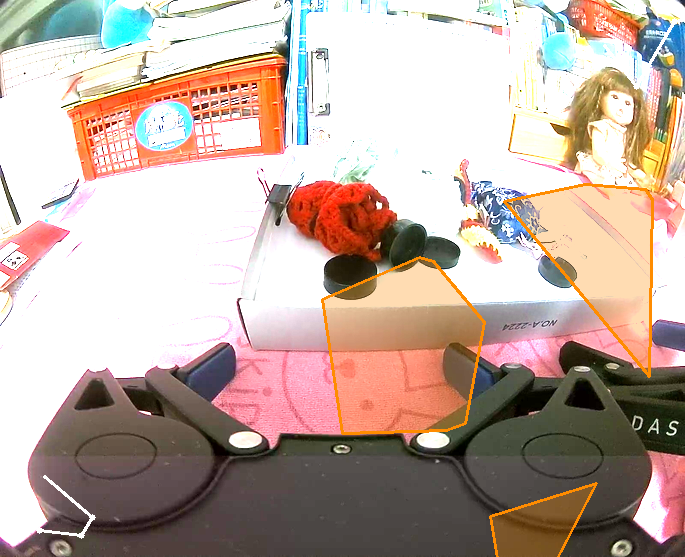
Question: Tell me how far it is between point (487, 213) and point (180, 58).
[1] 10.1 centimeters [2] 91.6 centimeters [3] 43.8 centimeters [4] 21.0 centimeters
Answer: 3

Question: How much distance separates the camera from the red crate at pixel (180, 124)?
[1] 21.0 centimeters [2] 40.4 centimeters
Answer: 2

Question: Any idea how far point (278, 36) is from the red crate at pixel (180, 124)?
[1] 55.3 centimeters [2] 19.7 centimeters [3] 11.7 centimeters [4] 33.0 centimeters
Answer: 2

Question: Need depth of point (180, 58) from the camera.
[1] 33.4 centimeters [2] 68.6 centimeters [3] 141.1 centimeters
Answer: 1

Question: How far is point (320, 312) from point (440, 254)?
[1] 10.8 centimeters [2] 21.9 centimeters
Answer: 1

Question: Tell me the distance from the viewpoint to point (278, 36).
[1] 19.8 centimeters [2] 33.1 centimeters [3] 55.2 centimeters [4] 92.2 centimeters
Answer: 2

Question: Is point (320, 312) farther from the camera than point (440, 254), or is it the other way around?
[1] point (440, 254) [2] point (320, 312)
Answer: 1

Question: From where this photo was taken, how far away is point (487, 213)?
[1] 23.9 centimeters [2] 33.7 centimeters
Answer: 1

